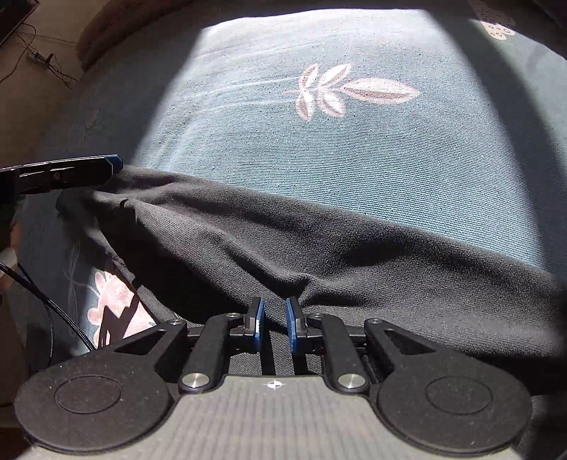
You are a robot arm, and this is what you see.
Subtracting the depth of the point at (347, 203) from that of the point at (122, 69) gives 30.1 cm.
Subtracting the depth of the point at (225, 66) from that of the point at (121, 117) gives 8.4 cm.
Subtracting the depth of the point at (405, 302) from that of the point at (371, 140) gives 4.6 cm.
The range from the camera to the point at (384, 101) is 16.6 cm.
